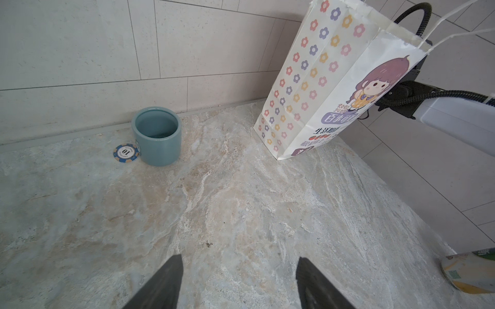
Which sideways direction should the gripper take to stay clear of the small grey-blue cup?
right
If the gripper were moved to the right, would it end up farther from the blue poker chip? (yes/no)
yes
